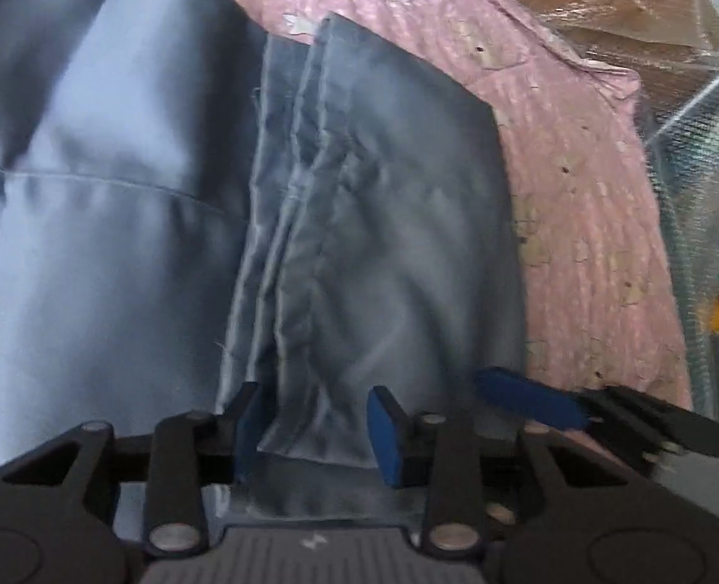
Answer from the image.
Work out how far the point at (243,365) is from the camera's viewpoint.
about 5.7 inches
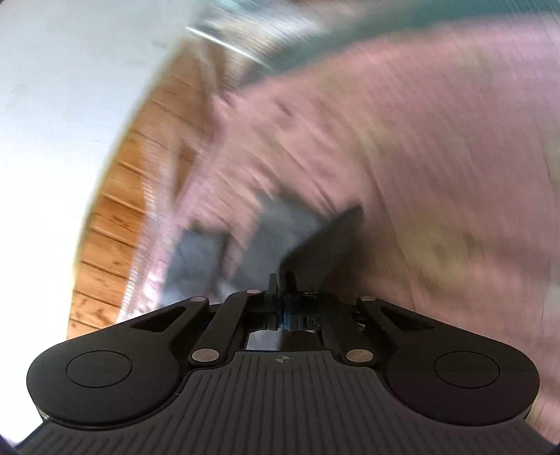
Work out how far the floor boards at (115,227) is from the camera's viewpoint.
about 22.7 inches
